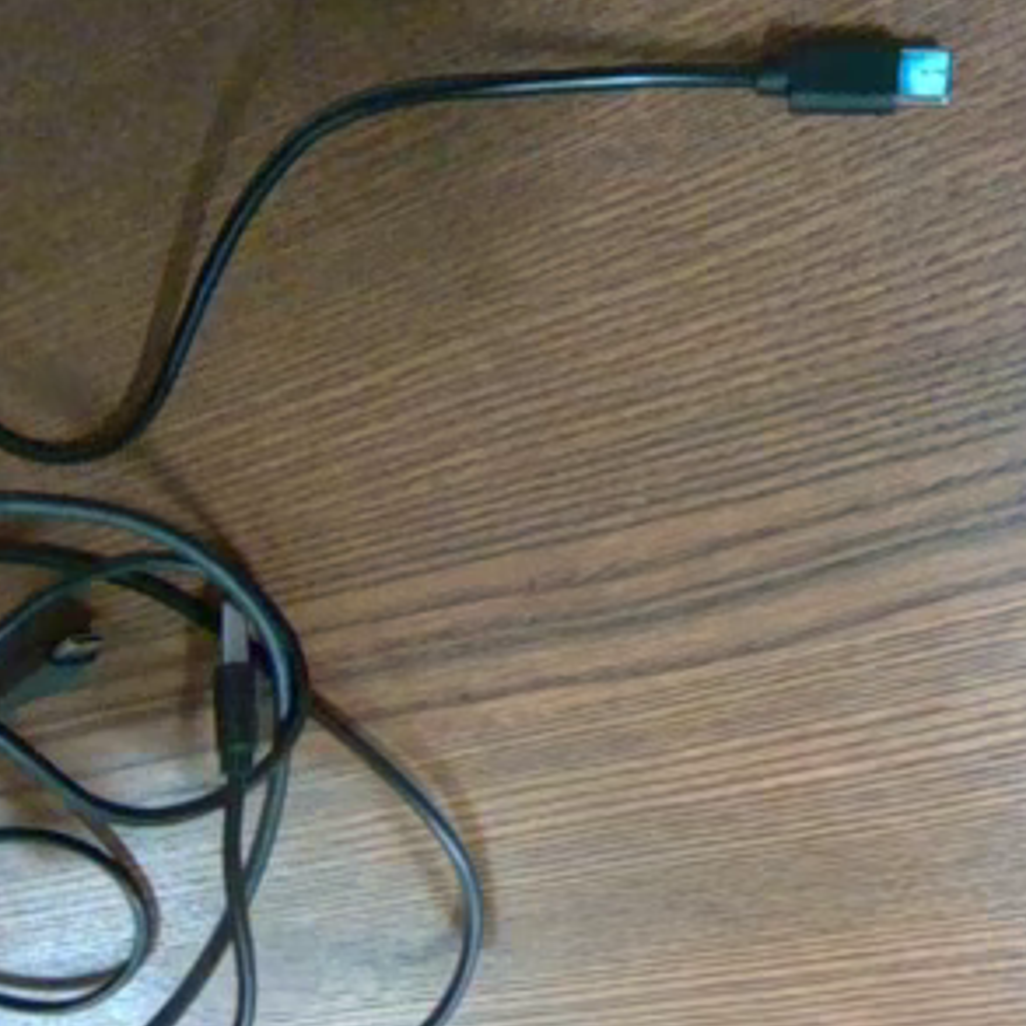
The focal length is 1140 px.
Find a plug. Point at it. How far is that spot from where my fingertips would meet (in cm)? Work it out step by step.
Where the fingertips would meet: at (527, 902), depth ≈ 9.5 cm
Plug: at (845, 71), depth ≈ 16.7 cm
Forward = object depth - fingertip depth = 16.7 - 9.5 = 7.2 cm
Right of the fingertips ≈ 4.7 cm
Down from the fingertips ≈ -9.6 cm
Distance = √(forward² + right² + down²) = √(7.2² + 4.7² + (-9.6)²) = 12.9 cm
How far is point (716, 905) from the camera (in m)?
0.224
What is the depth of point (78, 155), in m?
0.208
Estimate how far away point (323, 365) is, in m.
0.209
